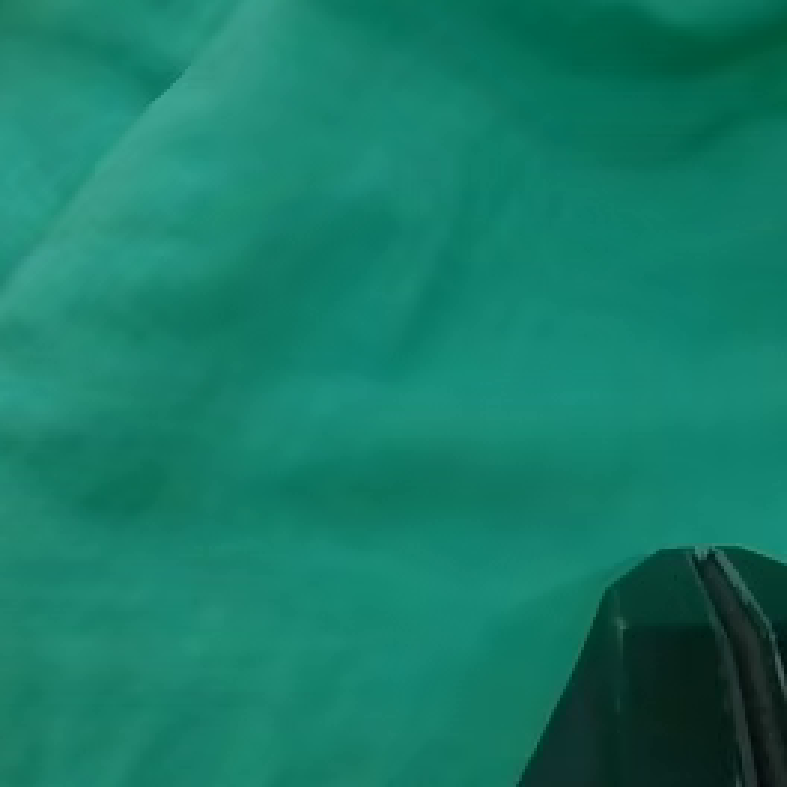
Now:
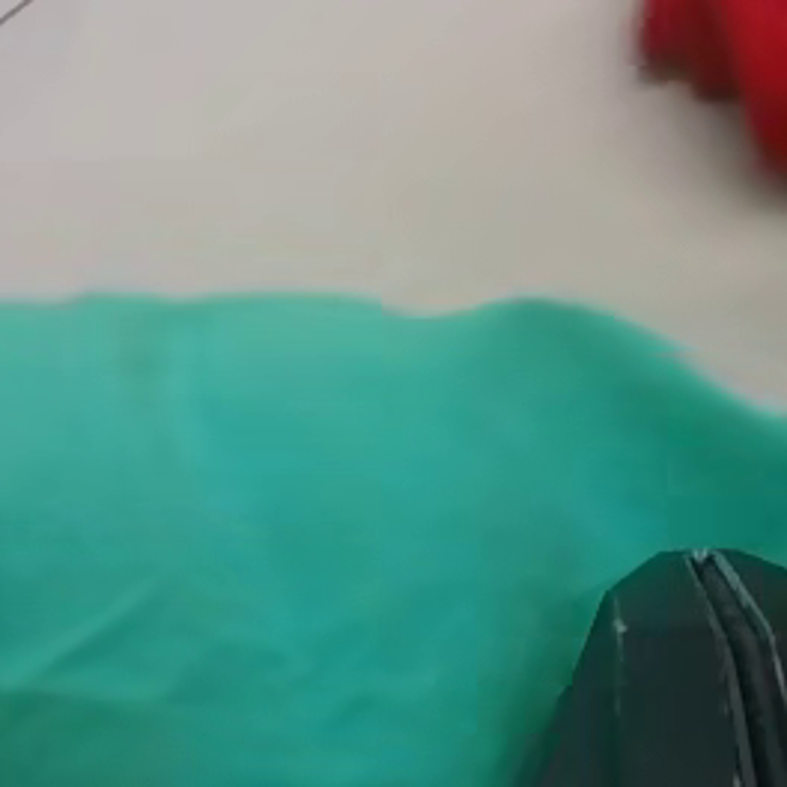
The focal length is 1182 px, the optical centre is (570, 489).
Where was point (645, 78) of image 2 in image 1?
out of view
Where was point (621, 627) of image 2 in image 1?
on the gripper
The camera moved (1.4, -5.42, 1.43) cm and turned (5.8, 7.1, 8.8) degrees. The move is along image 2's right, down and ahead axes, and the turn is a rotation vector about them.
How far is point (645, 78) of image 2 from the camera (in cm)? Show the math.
Same point in image 1: out of view, so can't triangulate
Depth ≈ 23.5 cm
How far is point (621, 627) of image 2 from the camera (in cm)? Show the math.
Same point in image 1: it moves with the camera, so can't triangulate
Depth ≈ 7.6 cm
